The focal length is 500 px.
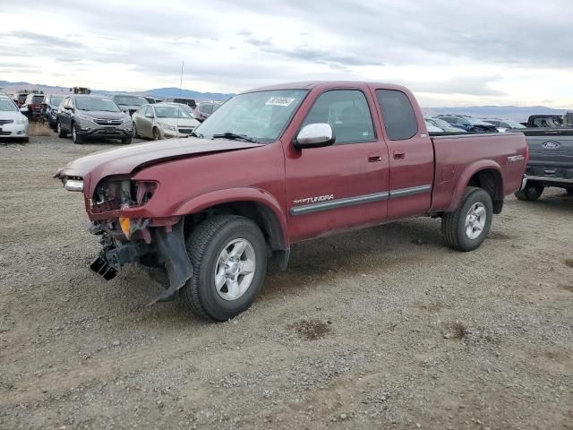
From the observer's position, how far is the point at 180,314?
13.5 ft

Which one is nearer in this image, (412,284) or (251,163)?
(251,163)

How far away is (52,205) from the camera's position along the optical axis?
765cm

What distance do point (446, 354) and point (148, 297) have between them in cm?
252

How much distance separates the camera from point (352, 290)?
4.75 m

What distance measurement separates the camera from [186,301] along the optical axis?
380 centimetres

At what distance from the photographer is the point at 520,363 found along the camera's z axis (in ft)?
11.5

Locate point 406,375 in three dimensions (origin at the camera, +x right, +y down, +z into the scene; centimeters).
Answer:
(78, 105, 330)

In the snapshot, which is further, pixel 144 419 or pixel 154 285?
pixel 154 285

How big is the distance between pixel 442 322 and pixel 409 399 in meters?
1.24

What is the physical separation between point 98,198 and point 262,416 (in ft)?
6.84

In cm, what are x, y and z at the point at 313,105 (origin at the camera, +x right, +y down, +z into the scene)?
(25, -99, 454)

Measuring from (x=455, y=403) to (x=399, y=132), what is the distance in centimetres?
300

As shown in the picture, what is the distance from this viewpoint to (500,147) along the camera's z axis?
6.25 m

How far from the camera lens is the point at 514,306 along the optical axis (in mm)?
4484

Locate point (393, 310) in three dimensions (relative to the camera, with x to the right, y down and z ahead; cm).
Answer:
(92, 82, 433)

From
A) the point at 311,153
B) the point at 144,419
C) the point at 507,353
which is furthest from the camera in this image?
the point at 311,153

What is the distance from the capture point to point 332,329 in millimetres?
3945

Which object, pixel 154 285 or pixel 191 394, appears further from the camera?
pixel 154 285

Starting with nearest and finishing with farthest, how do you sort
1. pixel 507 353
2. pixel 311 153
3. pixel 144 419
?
1. pixel 144 419
2. pixel 507 353
3. pixel 311 153

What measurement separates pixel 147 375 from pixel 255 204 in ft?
5.20

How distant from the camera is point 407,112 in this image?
17.9 feet

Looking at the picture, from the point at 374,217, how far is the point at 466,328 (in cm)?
145
